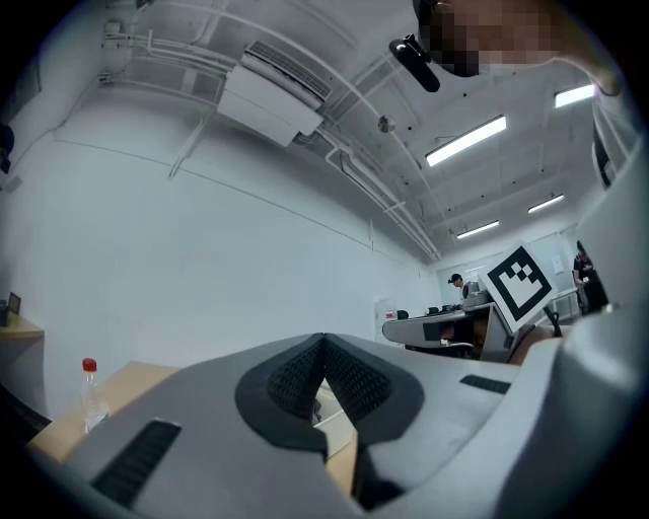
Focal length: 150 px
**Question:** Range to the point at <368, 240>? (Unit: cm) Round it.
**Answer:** 245 centimeters.

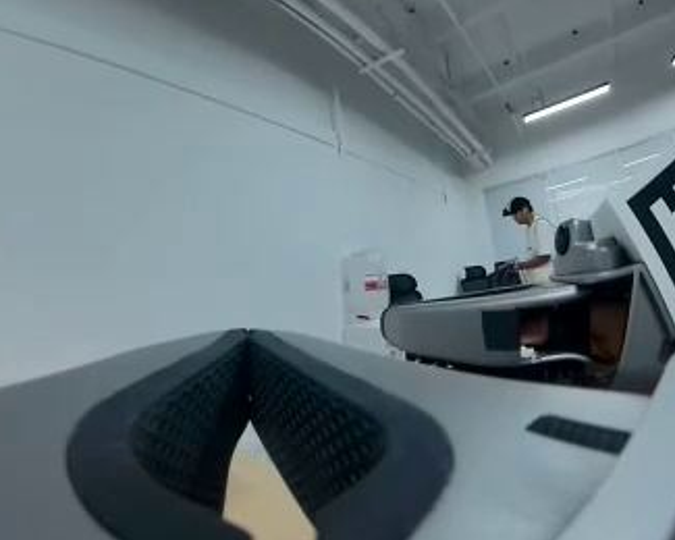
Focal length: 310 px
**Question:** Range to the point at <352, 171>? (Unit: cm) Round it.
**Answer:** 253 centimeters.

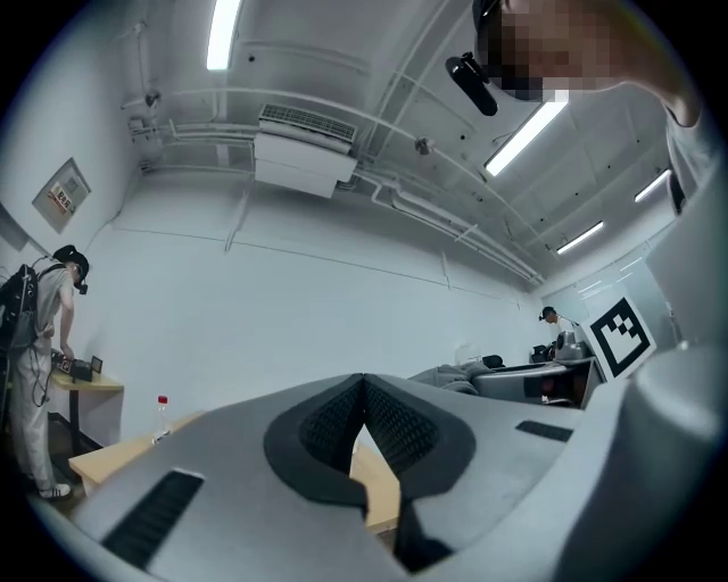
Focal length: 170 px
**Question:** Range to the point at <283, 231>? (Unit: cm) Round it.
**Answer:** 164 centimeters.

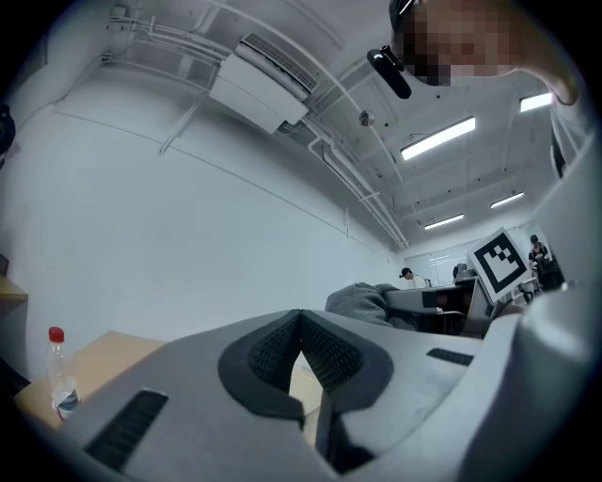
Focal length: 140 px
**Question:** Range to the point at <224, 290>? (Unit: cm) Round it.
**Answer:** 94 centimeters.

